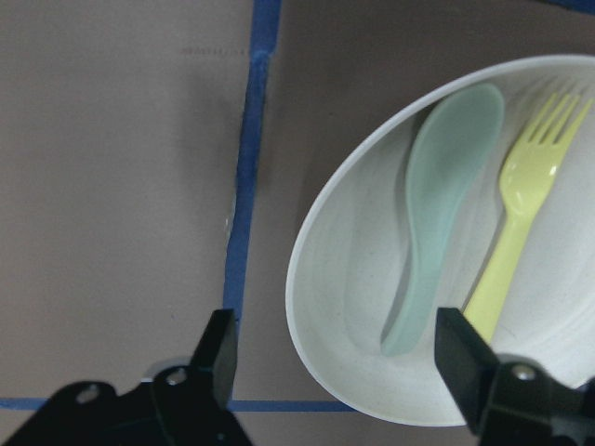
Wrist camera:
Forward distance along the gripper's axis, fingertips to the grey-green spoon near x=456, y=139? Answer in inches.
2 inches
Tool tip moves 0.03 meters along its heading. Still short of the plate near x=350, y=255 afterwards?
Yes
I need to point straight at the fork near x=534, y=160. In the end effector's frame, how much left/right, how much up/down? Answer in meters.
0.09 meters to the right / 0.06 meters up
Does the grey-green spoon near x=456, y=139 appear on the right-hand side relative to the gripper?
Yes
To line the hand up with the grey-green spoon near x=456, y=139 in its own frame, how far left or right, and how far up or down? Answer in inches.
2 inches to the right / 3 inches up
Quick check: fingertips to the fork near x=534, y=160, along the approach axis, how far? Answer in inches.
2 inches
